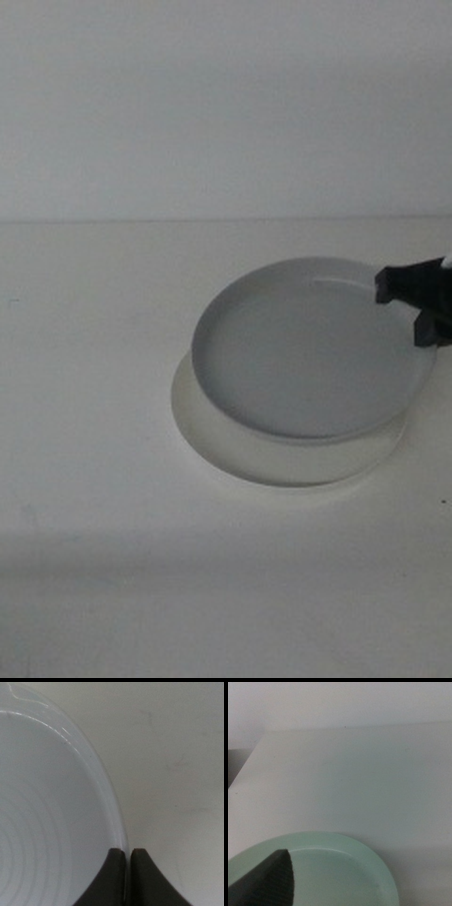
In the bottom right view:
Along the approach axis only, how far from the fingertips to the mint green bowl at (328, 872)? In m, please. A rough figure will do. Number only.
0.14
sideways and vertical correction to aim the gripper at the mint green bowl at (328, 872)? In m, please. A rough figure will do.
left by 0.05, then down by 0.11
